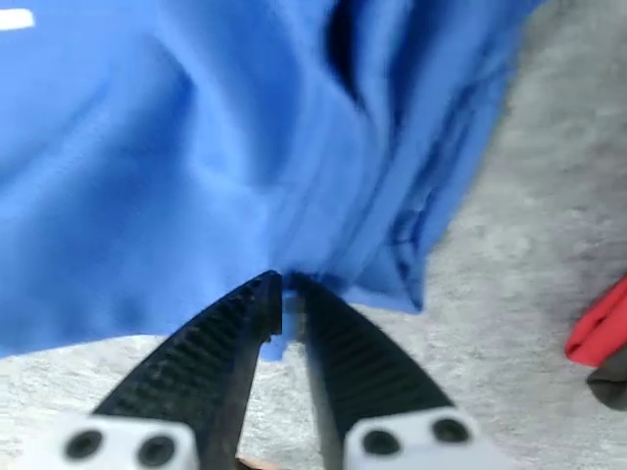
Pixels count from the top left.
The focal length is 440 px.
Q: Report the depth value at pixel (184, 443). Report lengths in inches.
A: 2.8 in
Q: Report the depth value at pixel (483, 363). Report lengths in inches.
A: 6.6 in
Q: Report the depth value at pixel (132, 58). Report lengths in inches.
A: 4.1 in
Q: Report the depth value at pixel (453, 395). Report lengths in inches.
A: 7.3 in
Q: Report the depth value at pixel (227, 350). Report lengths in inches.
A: 3.9 in
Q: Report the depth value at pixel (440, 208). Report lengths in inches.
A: 4.5 in
